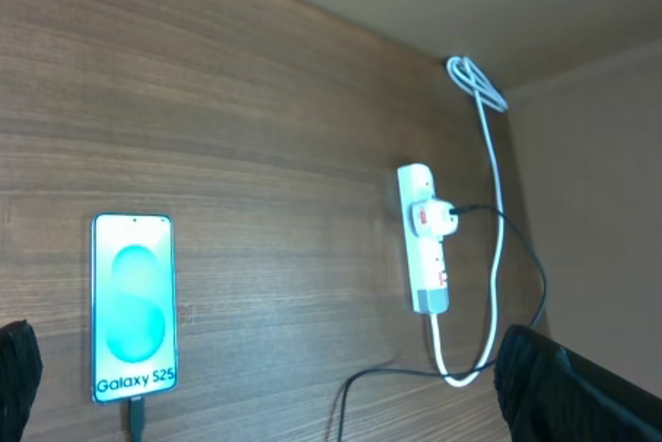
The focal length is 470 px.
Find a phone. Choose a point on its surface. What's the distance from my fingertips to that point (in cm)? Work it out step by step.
Where the fingertips would meet: at (270, 348), depth ≈ 9.5 cm
Phone: at (133, 317), depth ≈ 38.2 cm
Forward = object depth − fingertip depth = 38.2 − 9.5 = 28.7 cm
Right of the fingertips ≈ -11.4 cm
Down from the fingertips ≈ 7.7 cm
Distance = √(forward² + right² + down²) = √(28.7² + (-11.4)² + 7.7²) = 31.8 cm
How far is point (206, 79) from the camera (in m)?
0.49
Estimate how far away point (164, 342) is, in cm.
39.2
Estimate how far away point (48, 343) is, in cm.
34.4
